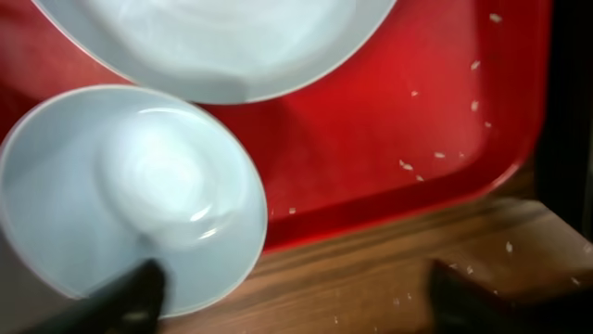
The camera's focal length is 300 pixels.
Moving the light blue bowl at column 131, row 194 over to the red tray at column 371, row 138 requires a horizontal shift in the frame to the right.
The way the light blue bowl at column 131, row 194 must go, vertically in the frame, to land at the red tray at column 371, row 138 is up.
